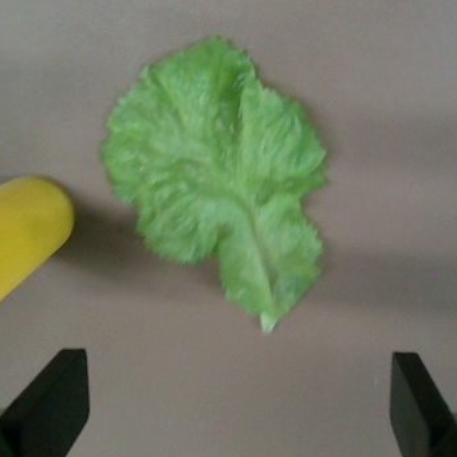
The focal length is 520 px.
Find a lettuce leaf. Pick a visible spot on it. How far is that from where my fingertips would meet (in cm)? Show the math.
Where the fingertips would meet: at (243, 363), depth ≈ 16.4 cm
Lettuce leaf: at (216, 156), depth ≈ 28.1 cm
Forward = object depth − fingertip depth = 28.1 − 16.4 = 11.7 cm
Right of the fingertips ≈ -2.3 cm
Down from the fingertips ≈ -7.0 cm
Distance = √(forward² + right² + down²) = √(11.7² + (-2.3)² + (-7.0)²) = 13.8 cm
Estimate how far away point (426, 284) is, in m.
0.317
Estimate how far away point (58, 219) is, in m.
0.283
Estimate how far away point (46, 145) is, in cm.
30.0
